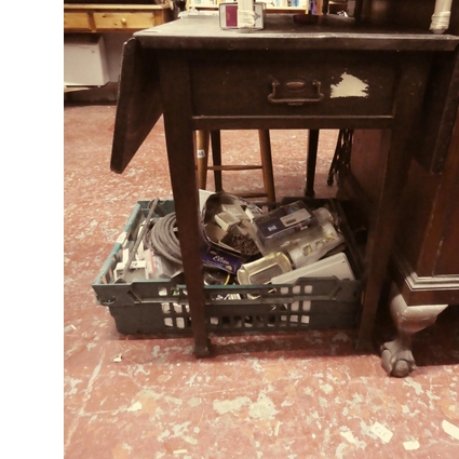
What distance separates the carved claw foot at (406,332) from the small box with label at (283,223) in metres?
~0.394 m.
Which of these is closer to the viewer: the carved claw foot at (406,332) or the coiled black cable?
The carved claw foot.
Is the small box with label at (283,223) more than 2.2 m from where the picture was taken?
Nope.
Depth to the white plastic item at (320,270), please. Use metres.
~1.131 m.
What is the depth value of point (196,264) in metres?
~1.000 m.
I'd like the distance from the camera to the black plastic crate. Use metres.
~1.096 m.
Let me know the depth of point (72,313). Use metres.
~1.207 m.
